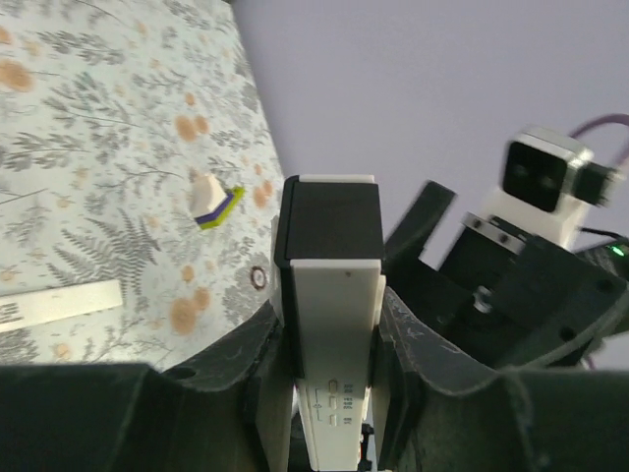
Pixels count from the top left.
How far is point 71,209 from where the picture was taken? roughly 17.2 inches
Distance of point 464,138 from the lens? roughly 28.7 inches
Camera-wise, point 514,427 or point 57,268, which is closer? point 514,427
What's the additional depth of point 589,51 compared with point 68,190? roughly 7.3 inches
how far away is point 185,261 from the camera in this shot roughly 22.0 inches
